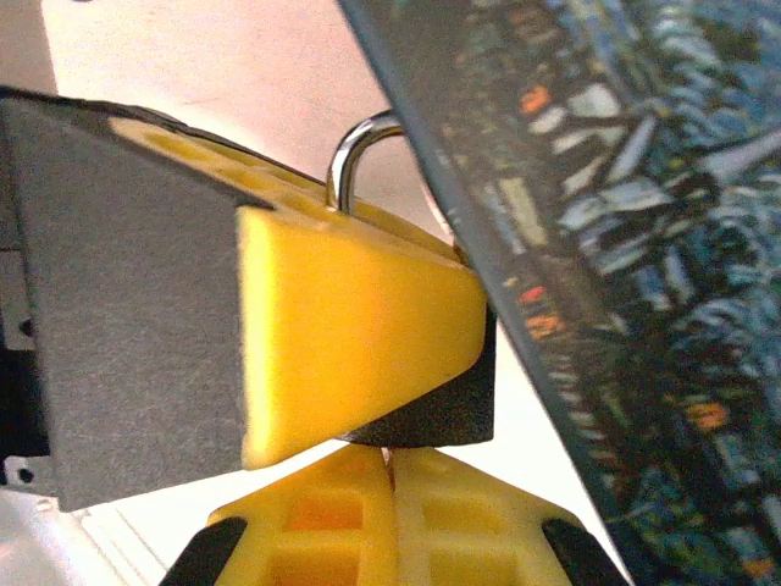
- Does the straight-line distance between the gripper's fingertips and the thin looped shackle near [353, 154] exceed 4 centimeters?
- Yes
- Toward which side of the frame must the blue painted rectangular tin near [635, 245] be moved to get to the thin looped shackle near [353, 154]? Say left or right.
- Left
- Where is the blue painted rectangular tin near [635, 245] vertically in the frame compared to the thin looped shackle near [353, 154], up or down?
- Down
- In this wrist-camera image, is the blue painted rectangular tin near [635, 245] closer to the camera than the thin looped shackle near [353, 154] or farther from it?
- Closer
